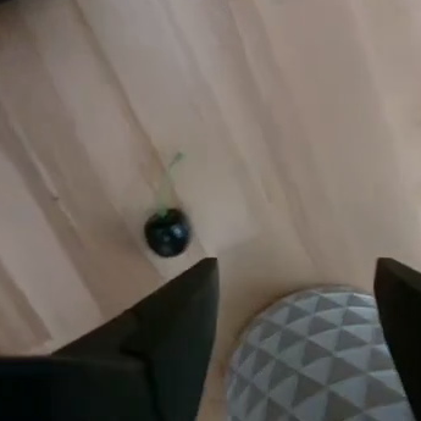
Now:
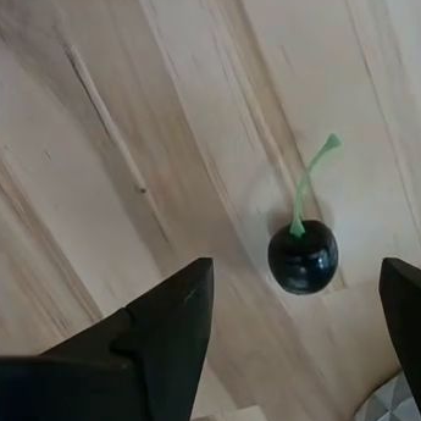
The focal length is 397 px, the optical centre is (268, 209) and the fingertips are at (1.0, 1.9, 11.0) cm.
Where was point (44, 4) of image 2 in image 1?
out of view
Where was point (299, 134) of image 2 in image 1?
[160, 151]
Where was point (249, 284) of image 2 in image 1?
[133, 256]
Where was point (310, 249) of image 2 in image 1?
[169, 223]
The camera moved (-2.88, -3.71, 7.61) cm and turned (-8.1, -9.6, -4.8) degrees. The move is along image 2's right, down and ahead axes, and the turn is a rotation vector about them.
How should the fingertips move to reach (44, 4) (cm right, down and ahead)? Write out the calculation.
Same point in image 1: out of view, so can't triangulate
Depth by eye ≈ 12.0 cm
Right of the camera ≈ -6.9 cm
Down from the camera ≈ -6.3 cm
From the fingertips = (right, down, depth) - fingertips = (-6.9, -6.3, 12.0) - (1.0, 1.9, 11.0) = (-7.9, -8.2, 1.0) cm
Would the fingertips close on that exact spot? no
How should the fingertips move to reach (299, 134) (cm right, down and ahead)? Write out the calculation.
Same point in image 1: (160, 151)
Lens distortion: small
With the camera's turn undone = (160, 151) rotated by (8.1, 9.6, 4.8) degrees = (234, 88)
Parallax in x = 234 - 299 = -65 px
Pixels from centre = 234 - 268 = -34 px
Depth = (focal length × move right - pixels from centre × move ahead) / parallax = (397 × (-2.88) - (-34) × 7.61) / (-65) = (-1143.36 - (-258.74)) / (-65) = -884.62 / (-65) = 13.6 cm
Right of the camera = (x - centre x) × depth / focal length = (299 - 268) × 13.6 / 397 = 1.1 cm
Down from the camera = (y - centre y) × depth / focal length = (134 - 209) × 13.6 / 397 = -2.6 cm
From the fingertips = (right, down, depth) - fingertips = (1.1, -2.6, 13.6) - (1.0, 1.9, 11.0) = (0.1, -4.5, 2.6) cm
Would the fingertips close on that exact spot? no
